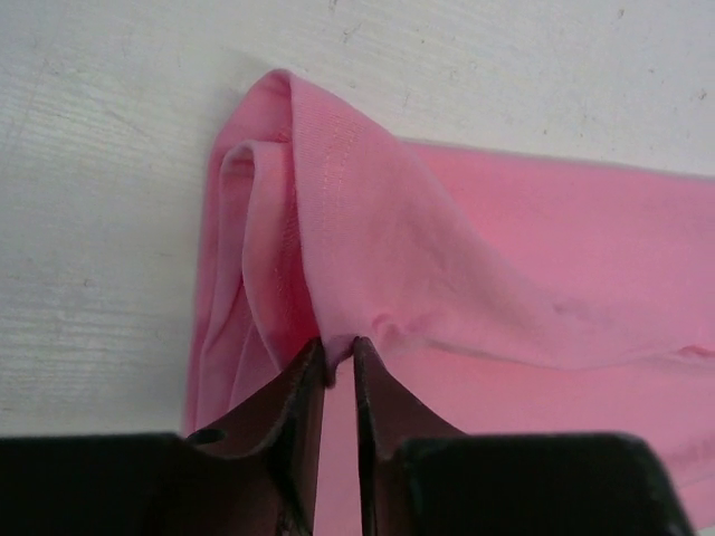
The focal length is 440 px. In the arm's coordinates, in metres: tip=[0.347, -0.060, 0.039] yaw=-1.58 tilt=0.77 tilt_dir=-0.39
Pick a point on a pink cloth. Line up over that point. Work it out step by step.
Pink cloth: pixel (534, 293)
Going straight down, the gripper lands at: (331, 335)
Error right in the image ~ 0.105 m
Error up in the image ~ 0.006 m
Image right, in the arm's axes = (cos(yaw), sin(yaw)) = (cos(-1.58), sin(-1.58)) = (-0.009, -1.000)
Image up, in the arm's axes = (-sin(yaw), cos(yaw)) = (1.000, -0.009)
Move = error right * image right + error up * image up = 0.105 * (-0.009, -1.000) + 0.006 * (1.000, -0.009) = (0.005, -0.105) m
New position = tip + move = (0.347, -0.060) + (0.005, -0.105) = (0.352, -0.165) m
Distance to move = sqrt(0.005**2 + (-0.105)**2) = 0.105 m
Already lined up (within 0.02 m)? 0.105 >= 0.02, so no
